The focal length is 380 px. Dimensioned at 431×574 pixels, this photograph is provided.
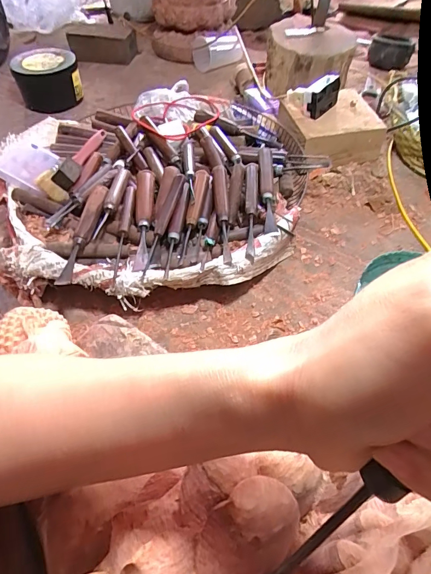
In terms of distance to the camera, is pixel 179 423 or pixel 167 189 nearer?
pixel 179 423

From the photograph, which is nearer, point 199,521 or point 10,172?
point 199,521

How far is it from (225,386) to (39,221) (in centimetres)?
53.7

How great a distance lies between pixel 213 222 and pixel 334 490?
407mm

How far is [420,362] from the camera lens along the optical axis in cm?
8.6

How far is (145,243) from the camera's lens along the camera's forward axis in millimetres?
520

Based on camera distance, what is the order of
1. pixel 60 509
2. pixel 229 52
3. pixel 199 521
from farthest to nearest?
pixel 229 52
pixel 60 509
pixel 199 521

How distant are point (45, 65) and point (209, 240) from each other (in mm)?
687

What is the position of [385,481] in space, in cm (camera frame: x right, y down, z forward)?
(5.5, 6.3, 12.3)

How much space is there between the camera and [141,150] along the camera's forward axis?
0.655 meters

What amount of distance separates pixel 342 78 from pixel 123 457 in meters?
0.951

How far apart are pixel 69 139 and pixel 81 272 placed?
0.324 m

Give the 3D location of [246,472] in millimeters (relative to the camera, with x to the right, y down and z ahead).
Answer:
(14, 87, 178)

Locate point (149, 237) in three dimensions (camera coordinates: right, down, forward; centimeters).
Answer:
(-9.3, -7.0, 53.8)

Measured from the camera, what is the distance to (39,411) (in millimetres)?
159

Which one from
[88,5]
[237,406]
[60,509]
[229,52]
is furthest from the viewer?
[88,5]

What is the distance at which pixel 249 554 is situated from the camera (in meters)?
0.157

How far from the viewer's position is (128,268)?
1.605ft

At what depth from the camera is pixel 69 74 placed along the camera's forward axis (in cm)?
88.7

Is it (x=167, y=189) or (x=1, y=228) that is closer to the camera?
(x=167, y=189)

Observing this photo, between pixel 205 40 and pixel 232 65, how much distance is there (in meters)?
0.094

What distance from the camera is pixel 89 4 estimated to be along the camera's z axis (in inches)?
56.90

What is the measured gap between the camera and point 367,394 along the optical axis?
9.5 centimetres
